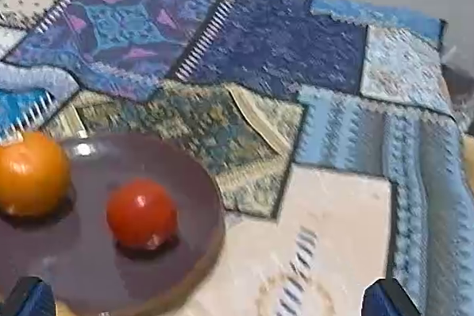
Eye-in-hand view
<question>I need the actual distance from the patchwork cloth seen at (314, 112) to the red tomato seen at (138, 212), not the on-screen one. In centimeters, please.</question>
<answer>The distance is about 26.3 centimeters.</answer>
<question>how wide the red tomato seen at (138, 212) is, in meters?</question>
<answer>Best guess: 0.047 meters.</answer>
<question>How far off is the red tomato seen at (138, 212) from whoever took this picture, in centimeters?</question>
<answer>32.6 centimeters.</answer>
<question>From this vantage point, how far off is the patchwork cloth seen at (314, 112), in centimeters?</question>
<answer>Roughly 51.5 centimeters.</answer>
